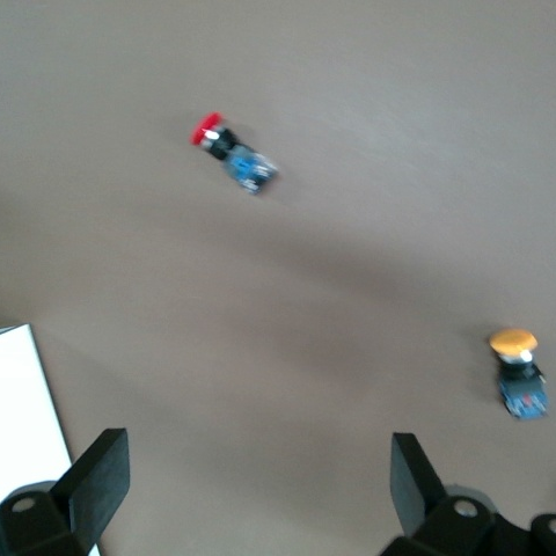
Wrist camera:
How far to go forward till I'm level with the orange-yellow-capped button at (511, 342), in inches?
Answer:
10.0 inches
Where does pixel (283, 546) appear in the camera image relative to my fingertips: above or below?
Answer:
below
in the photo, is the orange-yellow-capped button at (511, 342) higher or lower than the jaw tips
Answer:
higher
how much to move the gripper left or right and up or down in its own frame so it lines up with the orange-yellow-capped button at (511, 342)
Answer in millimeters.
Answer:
right: 219 millimeters, down: 29 millimeters
